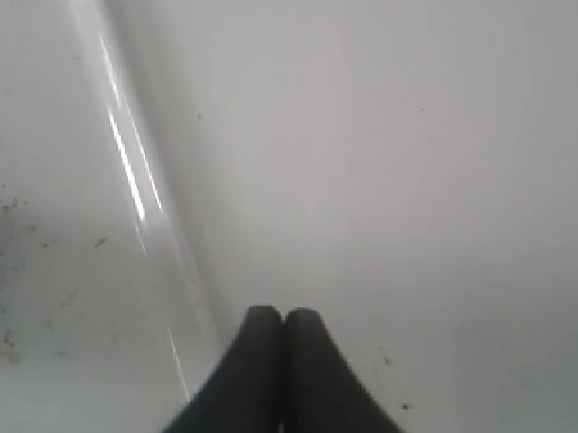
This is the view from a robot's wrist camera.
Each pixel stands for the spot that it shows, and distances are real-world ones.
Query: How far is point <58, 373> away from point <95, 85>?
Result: 130 mm
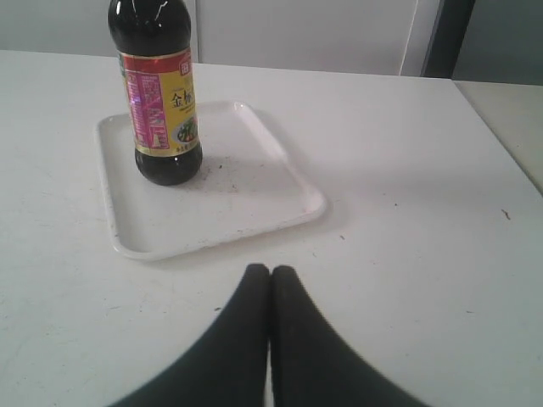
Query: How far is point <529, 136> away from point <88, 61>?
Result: 657 mm
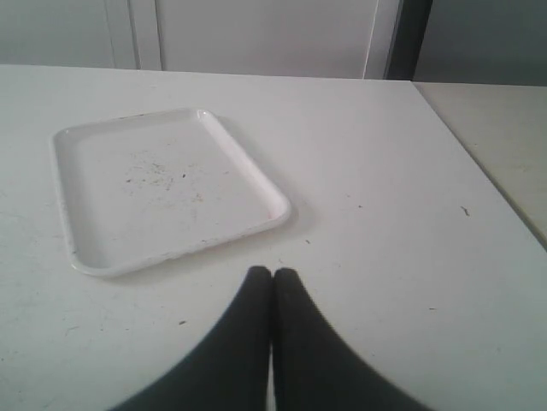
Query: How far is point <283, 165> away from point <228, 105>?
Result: 169 mm
